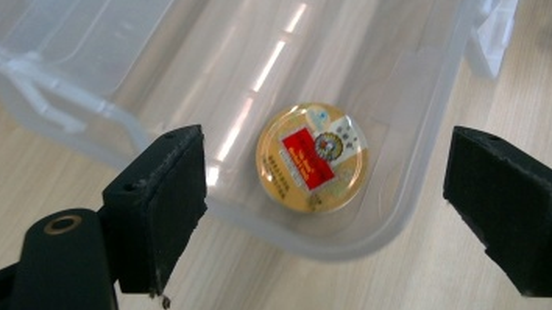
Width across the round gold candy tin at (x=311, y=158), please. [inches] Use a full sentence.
In reality, the round gold candy tin at (x=311, y=158) is 2.7 in wide.

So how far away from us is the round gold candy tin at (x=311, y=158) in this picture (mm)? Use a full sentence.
Looking through the camera, the round gold candy tin at (x=311, y=158) is about 213 mm away.

